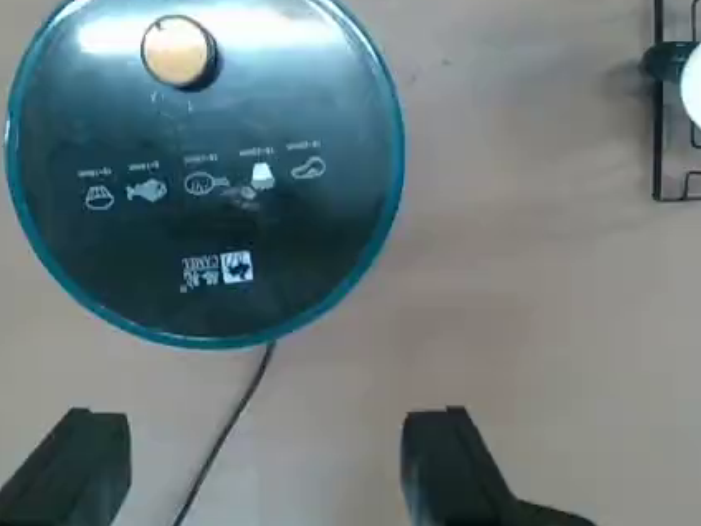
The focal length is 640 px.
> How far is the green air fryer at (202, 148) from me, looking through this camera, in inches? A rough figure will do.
Maybe 13 inches.
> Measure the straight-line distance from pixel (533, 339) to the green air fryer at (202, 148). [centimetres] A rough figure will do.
My estimate is 42 centimetres.
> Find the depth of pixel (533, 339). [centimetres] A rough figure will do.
64 centimetres or so.
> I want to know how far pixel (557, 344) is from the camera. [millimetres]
That's 639 millimetres.
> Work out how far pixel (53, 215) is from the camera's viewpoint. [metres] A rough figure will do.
0.33 metres from the camera.
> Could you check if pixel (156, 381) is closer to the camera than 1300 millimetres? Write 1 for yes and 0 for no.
1
